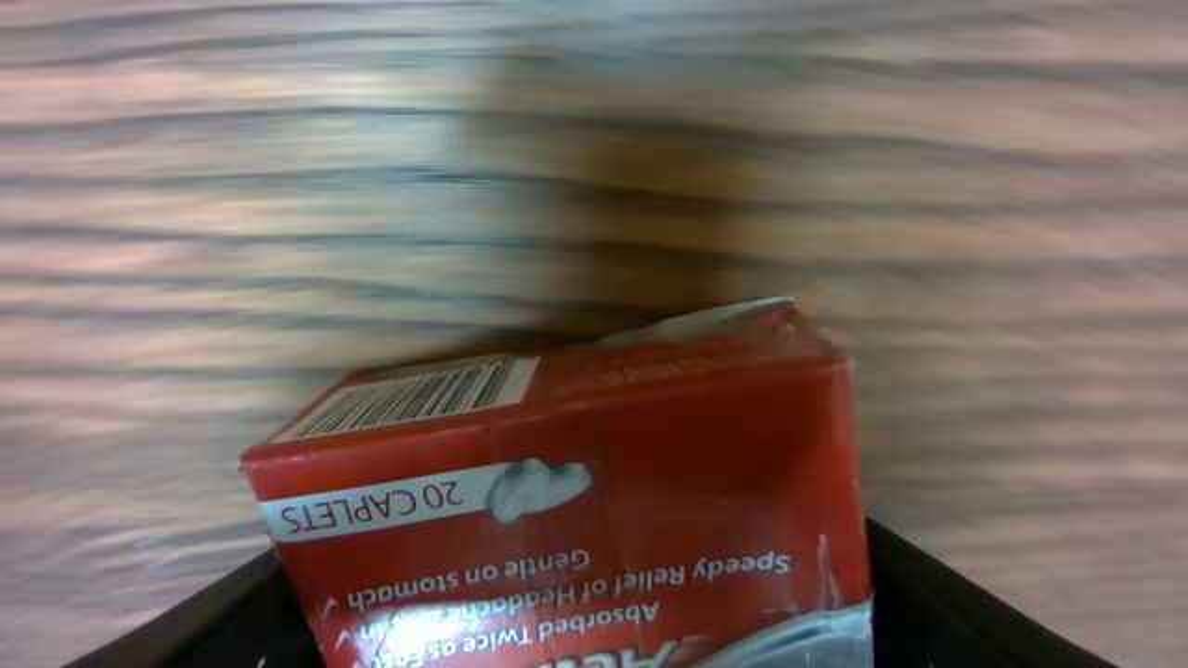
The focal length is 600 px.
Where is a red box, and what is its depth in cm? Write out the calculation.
Pixel: (570, 509)
Opposite edges: (274, 538), (855, 478)
Size in pixels = √((855 − 274)² + (538 − 478)²) = 584 px
Actual size ≈ 6.6 cm
Distance = focal length × actual size ÷ size in pixels = 600 × 6.6 ÷ 584 = 6.8 cm
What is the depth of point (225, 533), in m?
0.106
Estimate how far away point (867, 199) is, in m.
0.090
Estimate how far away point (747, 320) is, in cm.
8.7
